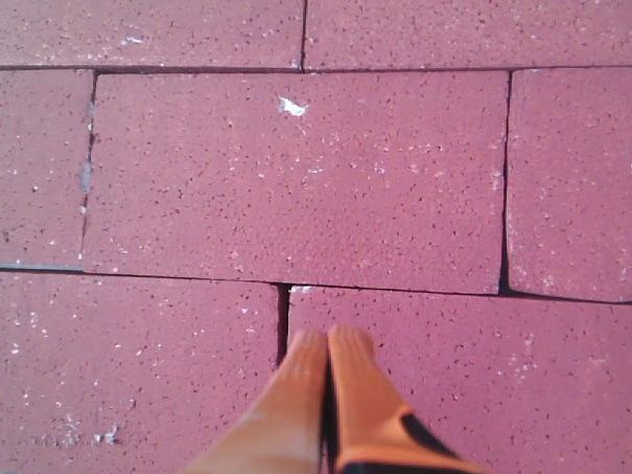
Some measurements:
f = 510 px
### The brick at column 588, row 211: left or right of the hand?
right

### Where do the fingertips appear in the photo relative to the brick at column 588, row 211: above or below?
below

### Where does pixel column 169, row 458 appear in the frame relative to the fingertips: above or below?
below

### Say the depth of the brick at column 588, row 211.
261 mm

